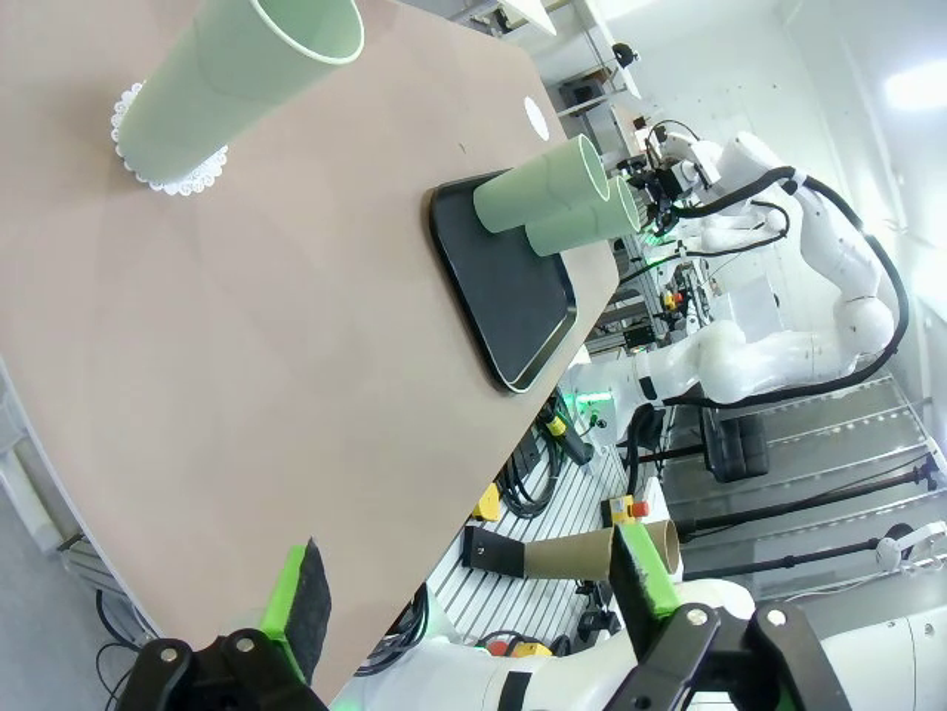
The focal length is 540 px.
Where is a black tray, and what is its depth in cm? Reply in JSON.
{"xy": [514, 292], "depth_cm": 70.4}
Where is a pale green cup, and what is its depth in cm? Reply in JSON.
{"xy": [564, 178], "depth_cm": 58.0}
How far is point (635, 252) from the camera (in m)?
2.474
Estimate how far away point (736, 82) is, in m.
3.889
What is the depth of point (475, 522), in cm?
74.8
